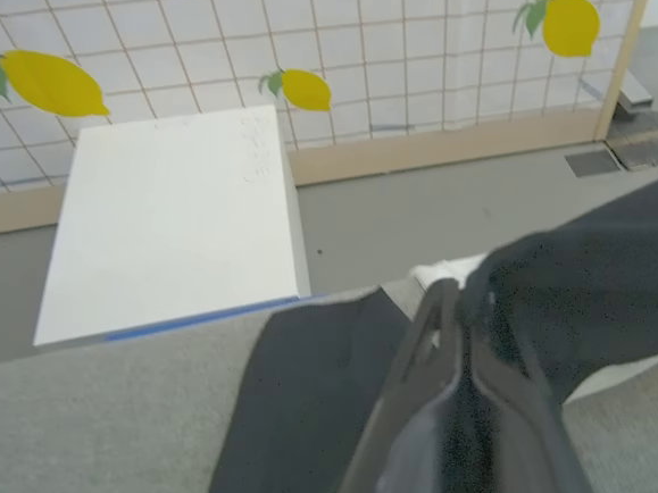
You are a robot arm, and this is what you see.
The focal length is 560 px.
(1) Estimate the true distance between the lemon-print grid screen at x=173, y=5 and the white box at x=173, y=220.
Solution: 206 millimeters.
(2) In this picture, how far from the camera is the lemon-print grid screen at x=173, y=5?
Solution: 573 millimeters.
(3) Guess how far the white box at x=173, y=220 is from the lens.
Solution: 566 millimeters.
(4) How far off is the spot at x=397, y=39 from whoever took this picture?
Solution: 617 millimeters.
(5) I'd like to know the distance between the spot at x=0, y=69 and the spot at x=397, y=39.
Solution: 391 millimeters.
